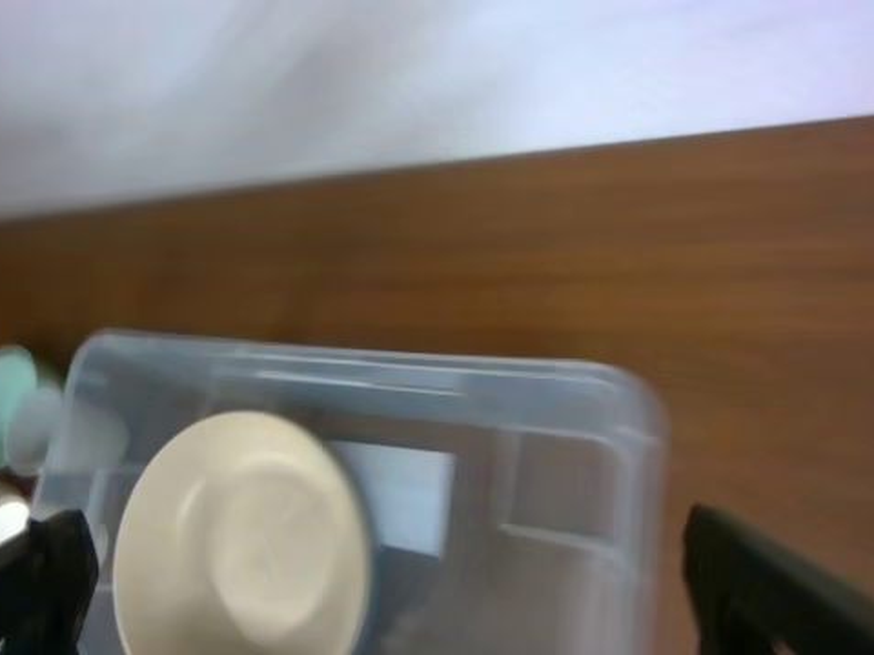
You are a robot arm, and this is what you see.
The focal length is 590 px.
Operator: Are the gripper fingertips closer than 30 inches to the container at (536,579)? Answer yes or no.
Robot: Yes.
